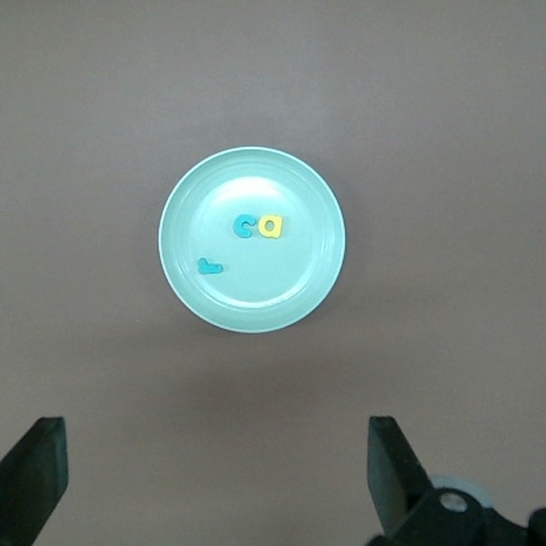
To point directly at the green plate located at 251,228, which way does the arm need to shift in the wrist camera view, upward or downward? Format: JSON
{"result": "up"}

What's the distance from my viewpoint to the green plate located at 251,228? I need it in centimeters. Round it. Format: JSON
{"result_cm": 56}

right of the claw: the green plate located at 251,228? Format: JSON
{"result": true}

